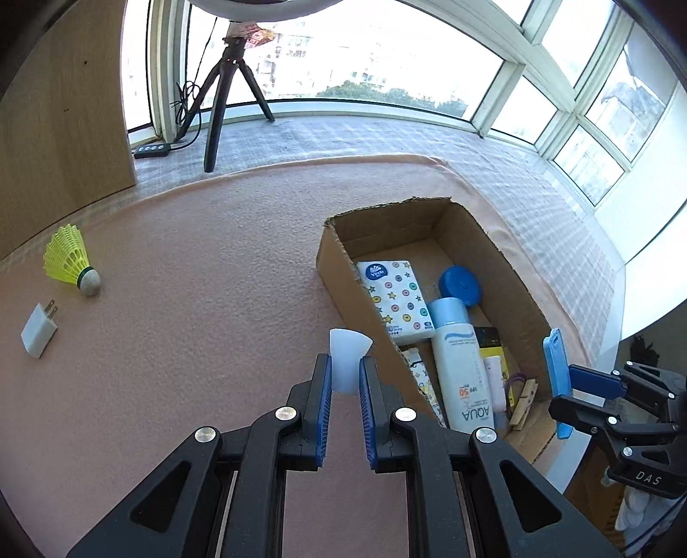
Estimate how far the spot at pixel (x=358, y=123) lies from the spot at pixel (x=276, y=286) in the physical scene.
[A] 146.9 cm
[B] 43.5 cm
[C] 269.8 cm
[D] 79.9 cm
B
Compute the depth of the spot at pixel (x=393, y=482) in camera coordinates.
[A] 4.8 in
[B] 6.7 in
B
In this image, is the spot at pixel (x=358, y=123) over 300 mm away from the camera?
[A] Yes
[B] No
A
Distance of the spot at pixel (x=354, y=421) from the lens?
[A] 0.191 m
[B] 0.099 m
A
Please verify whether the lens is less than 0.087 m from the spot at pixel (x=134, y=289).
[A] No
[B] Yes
A
